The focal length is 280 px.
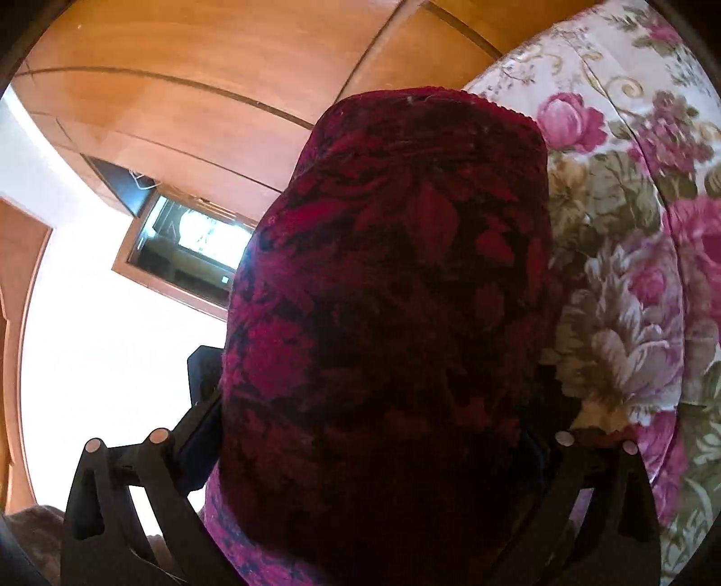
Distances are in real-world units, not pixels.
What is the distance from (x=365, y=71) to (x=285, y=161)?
0.436m

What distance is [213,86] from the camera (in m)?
0.462

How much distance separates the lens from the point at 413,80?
35.1 cm

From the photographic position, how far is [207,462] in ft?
0.257

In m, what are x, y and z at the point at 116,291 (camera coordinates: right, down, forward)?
(-1.383, -0.072, 1.168)

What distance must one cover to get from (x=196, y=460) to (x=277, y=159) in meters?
0.831

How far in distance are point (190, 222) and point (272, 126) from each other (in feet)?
5.997

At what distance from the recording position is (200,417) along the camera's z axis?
84mm

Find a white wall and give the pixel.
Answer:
(112, 338)

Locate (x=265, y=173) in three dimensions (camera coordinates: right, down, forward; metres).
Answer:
(-0.309, -0.427, 0.820)

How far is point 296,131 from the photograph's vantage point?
1.948 ft

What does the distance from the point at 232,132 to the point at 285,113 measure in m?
0.216

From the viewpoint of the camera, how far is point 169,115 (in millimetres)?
572

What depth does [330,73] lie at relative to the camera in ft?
1.283

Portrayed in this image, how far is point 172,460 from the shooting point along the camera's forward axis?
6.6 centimetres
